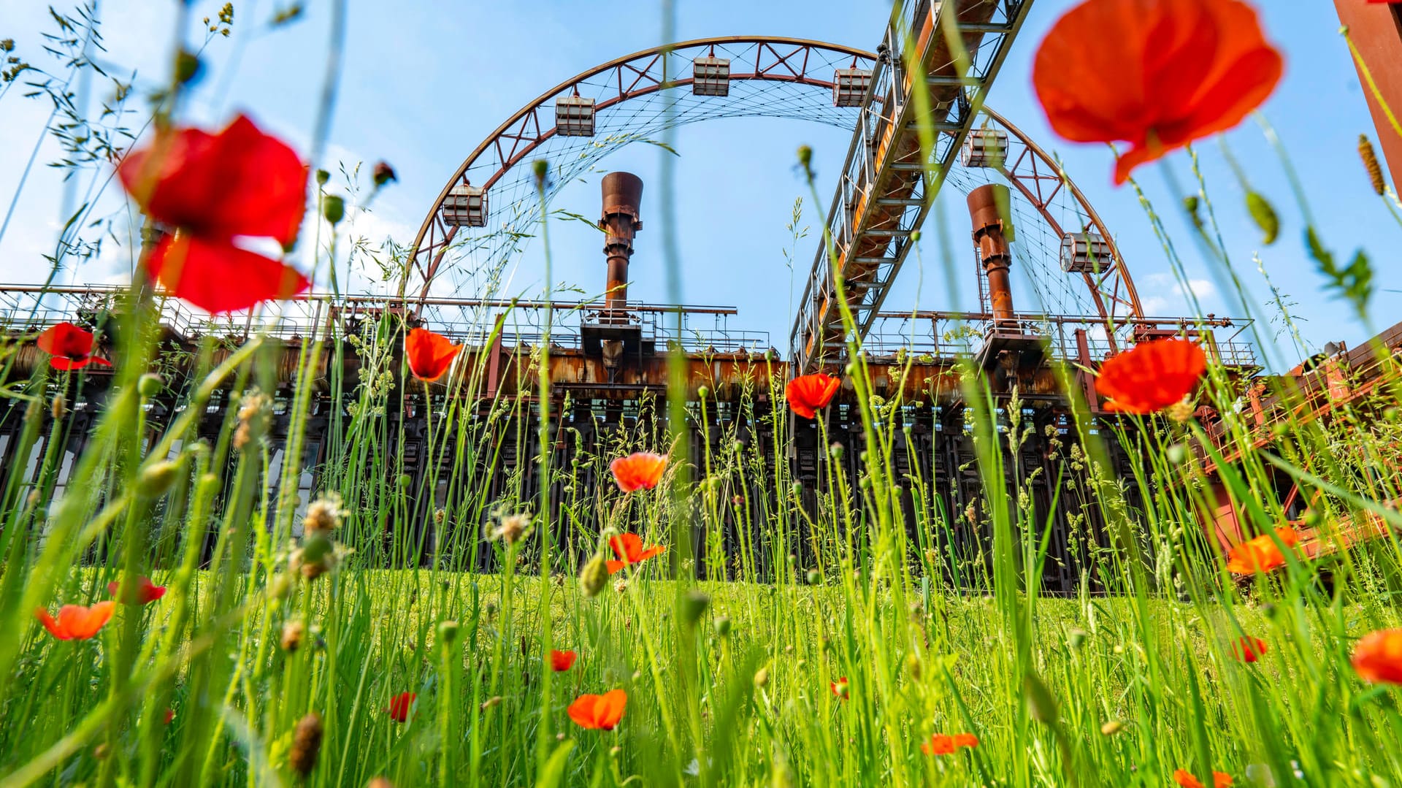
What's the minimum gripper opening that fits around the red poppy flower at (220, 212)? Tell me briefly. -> About 0.070m, judging by the image.
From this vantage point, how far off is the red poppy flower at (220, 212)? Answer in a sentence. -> I'd estimate 0.327m.
